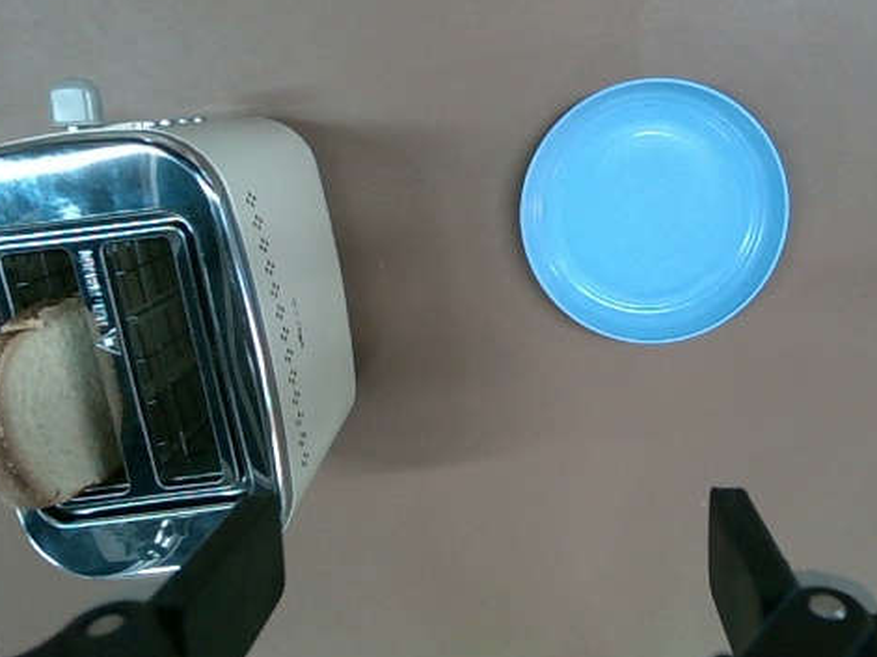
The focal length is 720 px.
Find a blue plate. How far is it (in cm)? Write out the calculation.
Pixel: (654, 209)
Edge pixels: (522, 210), (788, 210)
Apparent size = 788 - 522 = 266 px
Real size ≈ 20.0 cm
Distance = focal length * real size / apparent size = 720 * 20.0 / 266 = 54.1 cm
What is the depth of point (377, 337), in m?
0.569
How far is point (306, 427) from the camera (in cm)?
43.2
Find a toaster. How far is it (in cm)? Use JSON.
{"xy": [187, 227], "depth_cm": 36.5}
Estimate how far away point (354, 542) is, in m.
0.604
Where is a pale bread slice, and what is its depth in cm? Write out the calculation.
Pixel: (41, 399)
Edge pixels: (11, 320), (70, 497)
Apparent size = sqrt((70 - 11)^2 + (497 - 320)^2) = 187 px
Real size ≈ 9.6 cm
Distance = focal length * real size / apparent size = 720 * 9.6 / 187 = 37.0 cm
